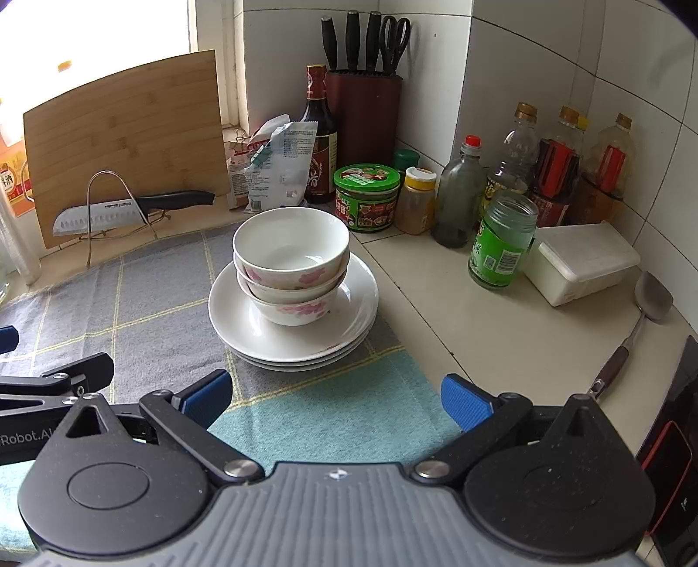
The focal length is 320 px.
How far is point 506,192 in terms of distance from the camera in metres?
0.369

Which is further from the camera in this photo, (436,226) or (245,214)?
(245,214)

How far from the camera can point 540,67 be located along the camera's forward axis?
34.9 centimetres

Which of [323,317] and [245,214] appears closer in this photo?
[323,317]

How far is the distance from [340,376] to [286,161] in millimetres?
345

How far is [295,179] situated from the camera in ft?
1.621

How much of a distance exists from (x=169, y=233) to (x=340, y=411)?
40.9 cm

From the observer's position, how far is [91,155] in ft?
1.186

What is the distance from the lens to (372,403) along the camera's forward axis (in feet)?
0.987

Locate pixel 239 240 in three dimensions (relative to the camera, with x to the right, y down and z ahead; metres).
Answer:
(-0.093, -0.055, 0.296)

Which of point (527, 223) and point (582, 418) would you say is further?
point (527, 223)

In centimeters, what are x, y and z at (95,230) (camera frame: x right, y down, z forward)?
(-39.4, -11.2, 41.2)

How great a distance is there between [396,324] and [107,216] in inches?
18.20

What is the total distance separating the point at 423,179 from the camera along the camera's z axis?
443 millimetres

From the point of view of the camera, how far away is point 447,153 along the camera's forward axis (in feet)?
1.445

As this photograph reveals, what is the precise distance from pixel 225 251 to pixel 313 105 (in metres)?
0.266

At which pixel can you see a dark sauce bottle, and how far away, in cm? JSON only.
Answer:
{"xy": [318, 135], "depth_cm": 46.5}

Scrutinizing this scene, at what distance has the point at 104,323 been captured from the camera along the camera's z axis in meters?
0.352
